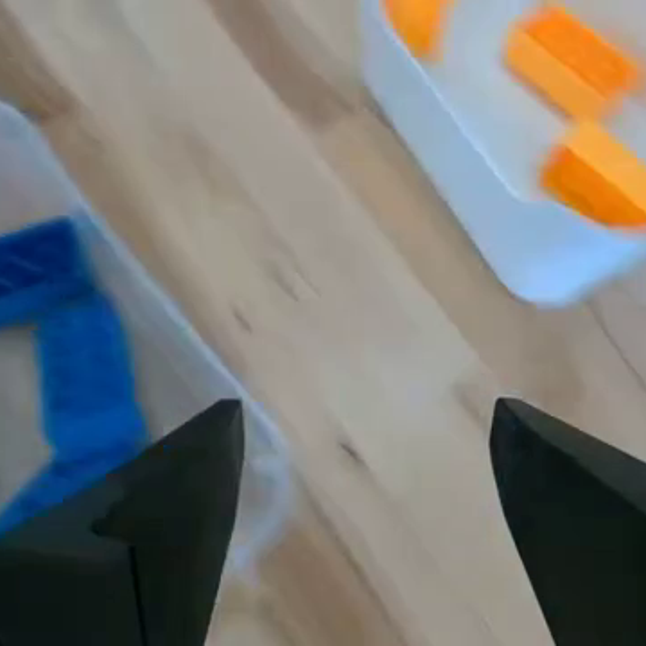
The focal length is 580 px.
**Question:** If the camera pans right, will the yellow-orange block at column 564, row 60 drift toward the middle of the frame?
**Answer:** Yes

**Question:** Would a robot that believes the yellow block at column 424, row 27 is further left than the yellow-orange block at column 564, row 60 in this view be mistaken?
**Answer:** No

